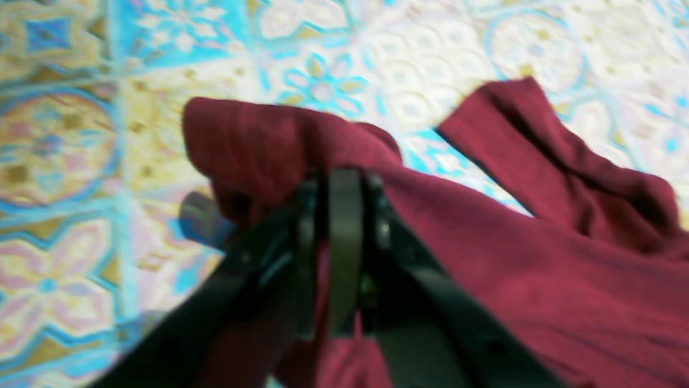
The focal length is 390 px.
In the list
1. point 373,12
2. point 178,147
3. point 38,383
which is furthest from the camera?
point 373,12

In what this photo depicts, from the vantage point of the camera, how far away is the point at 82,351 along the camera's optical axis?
0.669 ft

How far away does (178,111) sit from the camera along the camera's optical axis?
272 mm

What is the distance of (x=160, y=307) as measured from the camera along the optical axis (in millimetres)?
217

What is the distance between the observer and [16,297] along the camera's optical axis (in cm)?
21.2

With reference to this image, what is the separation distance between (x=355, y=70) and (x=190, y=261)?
0.182 m

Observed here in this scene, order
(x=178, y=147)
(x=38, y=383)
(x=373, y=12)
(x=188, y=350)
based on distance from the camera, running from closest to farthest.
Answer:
(x=188, y=350) < (x=38, y=383) < (x=178, y=147) < (x=373, y=12)

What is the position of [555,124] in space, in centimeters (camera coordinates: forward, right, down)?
(28.4, 15.1, -4.9)

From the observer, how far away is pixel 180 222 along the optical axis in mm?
240

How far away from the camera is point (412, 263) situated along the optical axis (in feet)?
0.268

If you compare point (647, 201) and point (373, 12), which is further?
point (373, 12)

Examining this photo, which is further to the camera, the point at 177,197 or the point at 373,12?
the point at 373,12

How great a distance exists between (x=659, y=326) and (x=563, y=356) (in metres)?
0.077

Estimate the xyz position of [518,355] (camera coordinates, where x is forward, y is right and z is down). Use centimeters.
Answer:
(5.9, 2.7, 2.5)

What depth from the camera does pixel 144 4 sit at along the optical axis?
30.6 cm

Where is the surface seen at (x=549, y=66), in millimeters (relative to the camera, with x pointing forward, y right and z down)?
(327, 166, -103)

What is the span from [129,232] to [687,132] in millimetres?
420

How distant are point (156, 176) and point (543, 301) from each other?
0.247 meters

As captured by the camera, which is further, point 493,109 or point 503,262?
point 493,109

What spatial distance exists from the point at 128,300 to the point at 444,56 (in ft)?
0.925

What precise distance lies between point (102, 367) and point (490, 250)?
221 millimetres

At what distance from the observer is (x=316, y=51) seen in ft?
1.000

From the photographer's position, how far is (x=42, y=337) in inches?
8.06
